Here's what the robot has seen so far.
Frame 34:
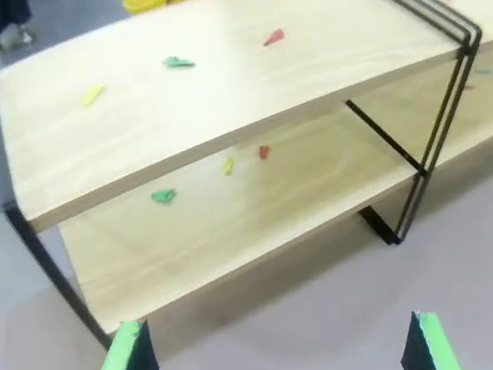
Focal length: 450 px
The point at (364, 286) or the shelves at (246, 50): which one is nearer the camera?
The shelves at (246, 50).
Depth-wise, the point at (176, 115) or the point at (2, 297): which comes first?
The point at (176, 115).
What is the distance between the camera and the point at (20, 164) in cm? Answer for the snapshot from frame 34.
29.8 centimetres.
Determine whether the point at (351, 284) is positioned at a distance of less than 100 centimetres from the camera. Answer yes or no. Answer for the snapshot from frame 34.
Yes.
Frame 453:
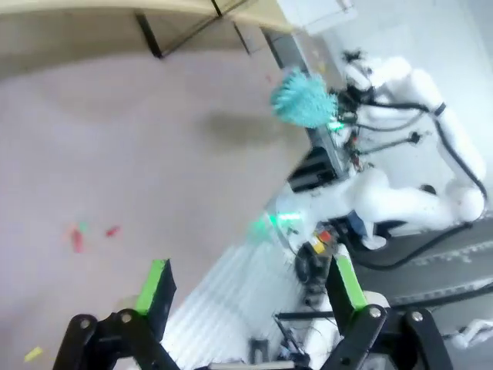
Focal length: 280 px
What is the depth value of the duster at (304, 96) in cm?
50.1 centimetres.
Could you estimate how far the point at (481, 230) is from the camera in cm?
294.0 centimetres.
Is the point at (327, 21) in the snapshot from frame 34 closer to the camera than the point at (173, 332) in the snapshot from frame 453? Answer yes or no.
Yes.
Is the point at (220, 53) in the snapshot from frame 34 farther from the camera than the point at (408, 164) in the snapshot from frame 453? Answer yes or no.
No.
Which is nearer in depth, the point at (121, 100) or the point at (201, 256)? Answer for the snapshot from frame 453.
The point at (121, 100).
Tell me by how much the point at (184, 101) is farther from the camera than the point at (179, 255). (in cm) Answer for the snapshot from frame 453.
9.2 centimetres.
